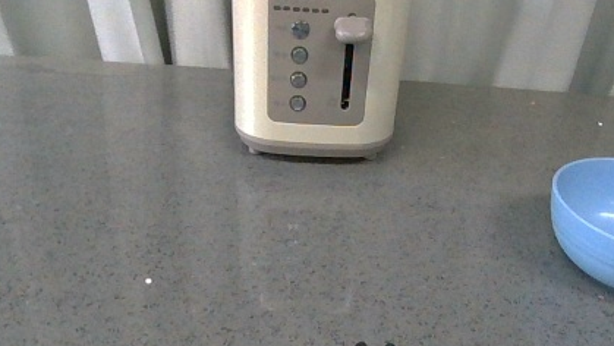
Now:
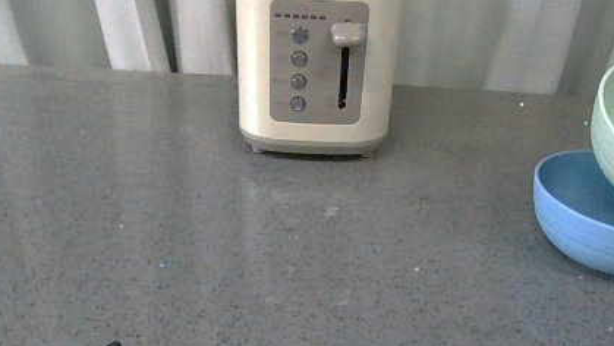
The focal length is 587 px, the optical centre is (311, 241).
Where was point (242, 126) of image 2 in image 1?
[238, 126]
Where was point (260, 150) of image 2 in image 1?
[256, 151]
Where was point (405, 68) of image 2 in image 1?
[411, 63]
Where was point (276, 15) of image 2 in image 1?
[275, 7]
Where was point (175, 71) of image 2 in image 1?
[169, 63]
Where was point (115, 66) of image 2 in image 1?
[105, 58]
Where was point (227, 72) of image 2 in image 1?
[224, 66]
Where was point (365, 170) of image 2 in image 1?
[369, 174]
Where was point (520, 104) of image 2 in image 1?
[532, 103]
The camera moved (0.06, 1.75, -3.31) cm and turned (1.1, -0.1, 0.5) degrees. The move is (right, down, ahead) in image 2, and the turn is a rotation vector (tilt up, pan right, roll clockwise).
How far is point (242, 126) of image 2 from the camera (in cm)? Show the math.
Match in image 1: (238, 126)
Lens distortion: small
Corrected for the turn = (238, 126) rotated by (-1.1, 0.1, -0.5) degrees = (238, 138)
Disparity in y = 138 - 126 = 12 px
Pixels from centre = 138 - 241 = -103 px
Depth = (focal length * move down - pixels from centre * move ahead) / disparity = (587 * 1.75 - (-103) * (-3.31)) / 12 = (1027.25 - 340.93) / 12 = 686.32 / 12 = 57.2 cm
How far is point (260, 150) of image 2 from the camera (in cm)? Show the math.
Match in image 1: (256, 151)
Lens distortion: small
Corrected for the turn = (256, 151) rotated by (-1.1, 0.1, -0.5) degrees = (256, 163)
Disparity in y = 163 - 150 = 13 px
Pixels from centre = 163 - 241 = -78 px
Depth = (focal length * move down - pixels from centre * move ahead) / disparity = (587 * 1.75 - (-78) * (-3.31)) / 13 = (1027.25 - 258.18) / 13 = 769.07 / 13 = 59.2 cm
